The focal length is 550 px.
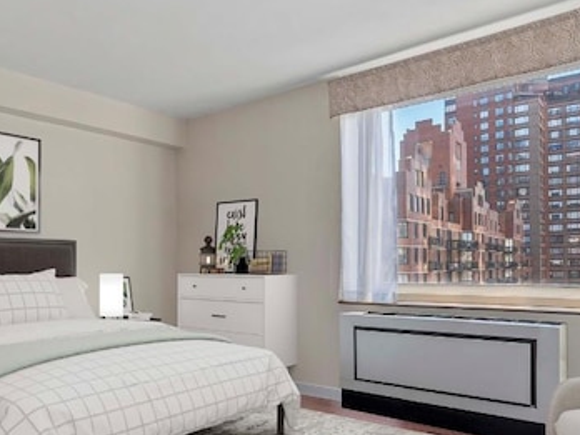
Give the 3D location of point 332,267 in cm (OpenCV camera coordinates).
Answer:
(33, 40, 442)

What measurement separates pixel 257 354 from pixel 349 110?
210 centimetres

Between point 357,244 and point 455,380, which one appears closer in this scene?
point 455,380

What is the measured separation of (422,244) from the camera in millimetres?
4169

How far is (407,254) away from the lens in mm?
4189

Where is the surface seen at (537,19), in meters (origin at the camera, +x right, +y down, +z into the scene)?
(1.45, -1.16, 3.55)

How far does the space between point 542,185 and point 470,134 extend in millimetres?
618

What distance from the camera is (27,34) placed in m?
3.40

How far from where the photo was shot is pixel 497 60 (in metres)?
3.69

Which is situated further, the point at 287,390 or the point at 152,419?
the point at 287,390

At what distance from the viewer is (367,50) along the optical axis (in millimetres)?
3948

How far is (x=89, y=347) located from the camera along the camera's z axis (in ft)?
8.62

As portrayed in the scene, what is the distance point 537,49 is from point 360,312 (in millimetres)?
2044

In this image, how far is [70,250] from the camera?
4.46 m

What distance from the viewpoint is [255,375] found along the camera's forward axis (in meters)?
2.92

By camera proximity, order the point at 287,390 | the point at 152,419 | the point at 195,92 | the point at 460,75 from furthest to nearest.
the point at 195,92
the point at 460,75
the point at 287,390
the point at 152,419

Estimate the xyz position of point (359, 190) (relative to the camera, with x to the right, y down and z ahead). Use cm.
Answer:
(51, -19, 427)

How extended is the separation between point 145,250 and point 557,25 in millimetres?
3651

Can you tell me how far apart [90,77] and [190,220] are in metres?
1.70

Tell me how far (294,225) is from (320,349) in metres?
1.03

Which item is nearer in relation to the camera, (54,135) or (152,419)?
(152,419)

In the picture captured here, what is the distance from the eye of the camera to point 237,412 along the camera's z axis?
2771 mm

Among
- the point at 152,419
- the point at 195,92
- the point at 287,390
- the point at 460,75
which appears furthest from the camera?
the point at 195,92
